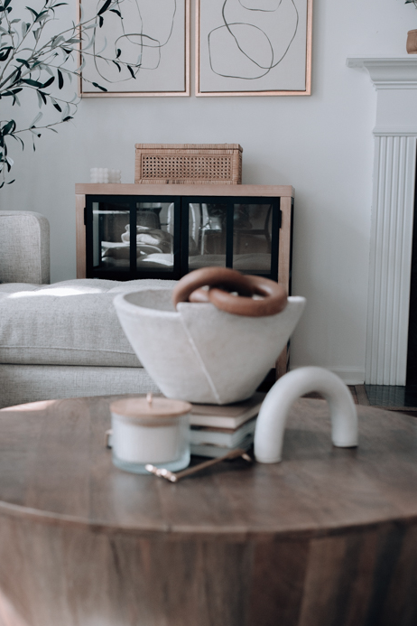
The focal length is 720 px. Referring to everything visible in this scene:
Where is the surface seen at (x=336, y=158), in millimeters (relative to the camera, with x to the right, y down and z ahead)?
(603, -727, 3468)

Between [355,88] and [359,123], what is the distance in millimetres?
160

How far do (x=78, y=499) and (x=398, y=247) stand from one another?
9.19 feet

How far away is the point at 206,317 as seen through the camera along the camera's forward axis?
0.97 meters

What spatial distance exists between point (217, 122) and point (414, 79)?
2.98ft

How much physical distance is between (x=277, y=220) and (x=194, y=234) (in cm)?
37

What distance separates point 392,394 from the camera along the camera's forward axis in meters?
3.21

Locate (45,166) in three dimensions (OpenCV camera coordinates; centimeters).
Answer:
(-82, -73, 364)

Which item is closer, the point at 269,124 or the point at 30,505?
the point at 30,505

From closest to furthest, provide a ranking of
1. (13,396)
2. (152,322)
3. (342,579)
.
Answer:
(342,579)
(152,322)
(13,396)

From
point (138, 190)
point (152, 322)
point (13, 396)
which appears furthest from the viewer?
point (138, 190)

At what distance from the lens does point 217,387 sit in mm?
1033

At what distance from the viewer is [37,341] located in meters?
2.19

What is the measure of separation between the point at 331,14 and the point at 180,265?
1.36 m

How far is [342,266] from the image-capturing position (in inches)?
138

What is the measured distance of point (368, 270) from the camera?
3.46 meters

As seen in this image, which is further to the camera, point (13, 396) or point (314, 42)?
point (314, 42)

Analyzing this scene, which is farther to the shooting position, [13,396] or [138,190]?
[138,190]

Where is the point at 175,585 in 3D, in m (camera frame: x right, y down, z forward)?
(-0.04, 0.31, 0.80)

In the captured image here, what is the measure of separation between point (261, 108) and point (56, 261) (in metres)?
1.28

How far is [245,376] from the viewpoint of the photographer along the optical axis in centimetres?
104

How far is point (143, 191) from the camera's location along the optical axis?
319 cm

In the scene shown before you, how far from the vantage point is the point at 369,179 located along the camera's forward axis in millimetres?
3456
